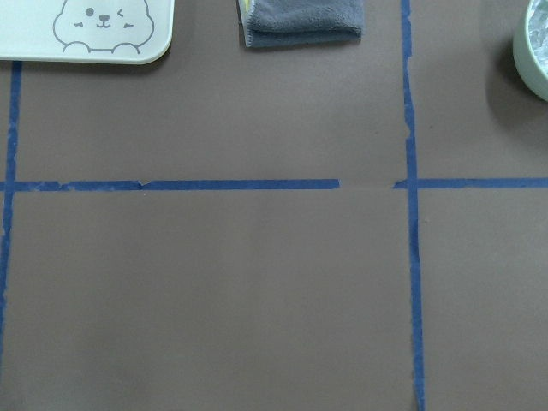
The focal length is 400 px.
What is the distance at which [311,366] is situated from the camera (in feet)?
1.217

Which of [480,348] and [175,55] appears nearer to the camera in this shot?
[480,348]

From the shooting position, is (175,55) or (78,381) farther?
(175,55)

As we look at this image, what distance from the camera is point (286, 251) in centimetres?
38.3

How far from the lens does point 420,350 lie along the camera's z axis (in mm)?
373

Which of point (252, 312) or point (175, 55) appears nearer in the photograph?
point (252, 312)

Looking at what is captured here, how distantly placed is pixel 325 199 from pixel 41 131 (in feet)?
0.953

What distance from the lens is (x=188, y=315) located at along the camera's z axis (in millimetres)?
375

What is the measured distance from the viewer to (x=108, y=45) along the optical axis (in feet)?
1.317

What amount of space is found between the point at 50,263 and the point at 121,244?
0.229ft

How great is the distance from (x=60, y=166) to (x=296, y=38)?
0.878ft

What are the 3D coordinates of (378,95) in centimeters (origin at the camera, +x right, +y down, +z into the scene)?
(10.5, -11.0, 40.2)

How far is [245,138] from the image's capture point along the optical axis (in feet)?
1.297

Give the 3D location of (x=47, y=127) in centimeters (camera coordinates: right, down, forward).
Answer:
(-22.7, -7.7, 39.4)

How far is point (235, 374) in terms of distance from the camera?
1.213ft

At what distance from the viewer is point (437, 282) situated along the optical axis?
38.1 cm

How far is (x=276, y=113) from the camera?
1.308 feet

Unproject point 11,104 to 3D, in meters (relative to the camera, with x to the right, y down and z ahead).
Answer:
(-0.265, -0.101, 0.397)

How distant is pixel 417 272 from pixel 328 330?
102mm

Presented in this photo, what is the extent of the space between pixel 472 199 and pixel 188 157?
28.3 cm

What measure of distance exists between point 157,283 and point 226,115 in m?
0.179
